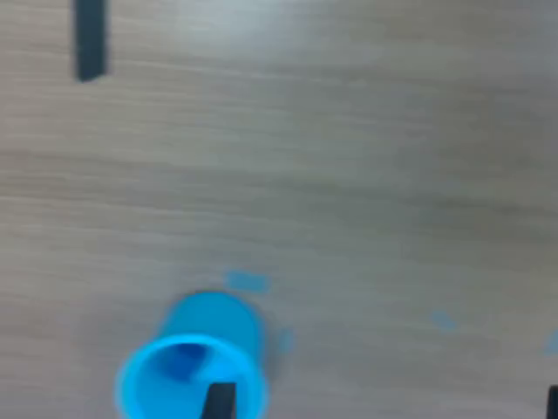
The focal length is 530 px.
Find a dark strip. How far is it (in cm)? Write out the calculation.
Position in the image: (90, 47)
Endpoints: (75, 41), (105, 41)
Size in the image = 105 − 75 = 30 px
Real size ≈ 2.0 cm
Depth = focal length × real size ÷ size in the image = 530 × 2.0 ÷ 30 = 35.3 cm
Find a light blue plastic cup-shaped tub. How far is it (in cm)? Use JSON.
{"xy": [210, 340], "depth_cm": 35.6}
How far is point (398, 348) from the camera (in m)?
0.438
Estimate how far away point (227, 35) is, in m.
0.351
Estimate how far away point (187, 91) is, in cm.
36.7
